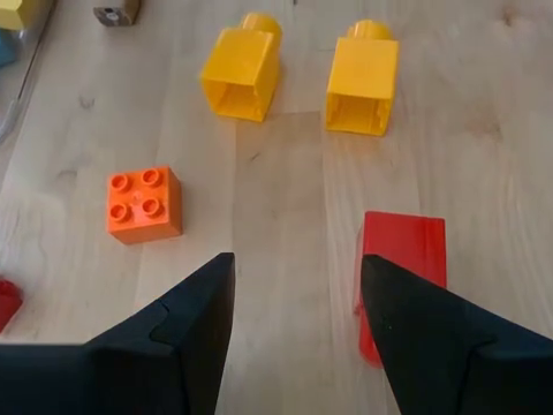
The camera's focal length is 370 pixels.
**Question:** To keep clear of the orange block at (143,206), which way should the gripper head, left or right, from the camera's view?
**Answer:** right

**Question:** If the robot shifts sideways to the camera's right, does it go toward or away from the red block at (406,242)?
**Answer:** toward

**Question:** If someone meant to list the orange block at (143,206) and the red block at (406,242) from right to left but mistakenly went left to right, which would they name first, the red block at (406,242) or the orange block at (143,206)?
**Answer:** the orange block

